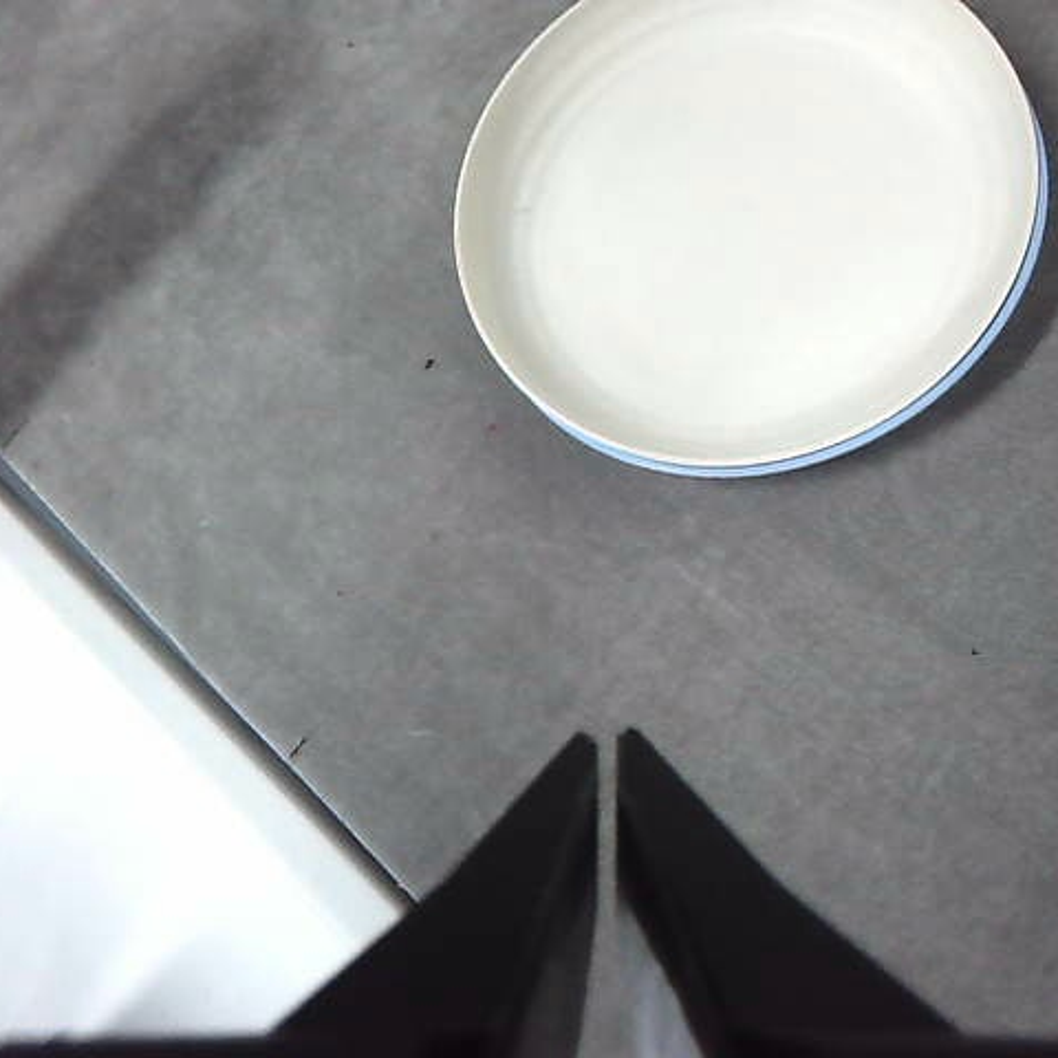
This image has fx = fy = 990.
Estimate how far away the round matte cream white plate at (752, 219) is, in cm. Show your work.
Real span: about 20.4 cm
Opposite edges: (457, 238), (1039, 238)
Apparent span = 1039 - 457 = 582 px
Depth = focal length * real span / apparent span = 990 * 20.4 / 582 = 34.7 cm
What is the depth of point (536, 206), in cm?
39.5
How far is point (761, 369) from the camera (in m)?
0.351
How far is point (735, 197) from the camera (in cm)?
37.7
